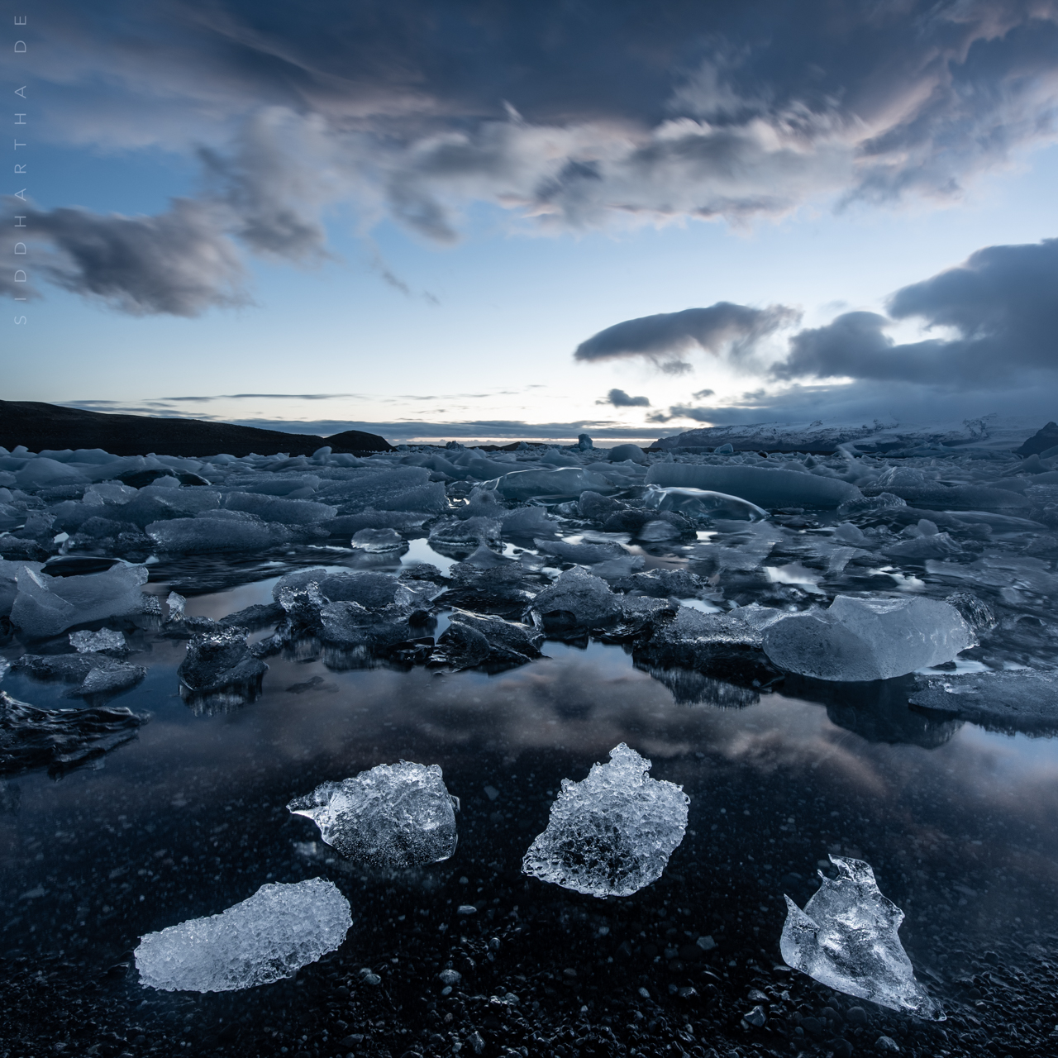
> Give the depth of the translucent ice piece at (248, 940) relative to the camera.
795 mm
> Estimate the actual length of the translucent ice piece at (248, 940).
250 mm
